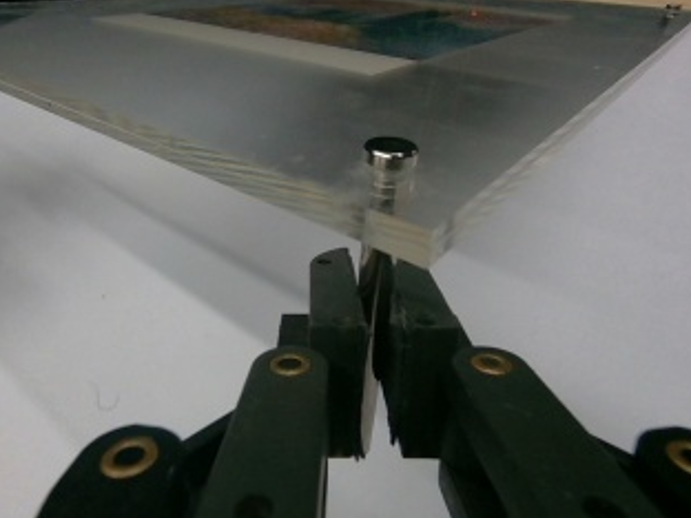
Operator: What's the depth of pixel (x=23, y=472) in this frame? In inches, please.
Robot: I'd estimate 6.3 inches.
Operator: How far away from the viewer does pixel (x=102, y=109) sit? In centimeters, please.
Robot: Depth: 9.8 centimeters.
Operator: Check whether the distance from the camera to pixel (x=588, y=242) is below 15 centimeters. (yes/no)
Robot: no
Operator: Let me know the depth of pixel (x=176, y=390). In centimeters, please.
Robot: Roughly 17.4 centimeters from the viewpoint.
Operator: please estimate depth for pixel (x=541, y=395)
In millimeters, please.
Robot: Around 64 millimeters.
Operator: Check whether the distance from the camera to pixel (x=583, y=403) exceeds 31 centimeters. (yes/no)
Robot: no
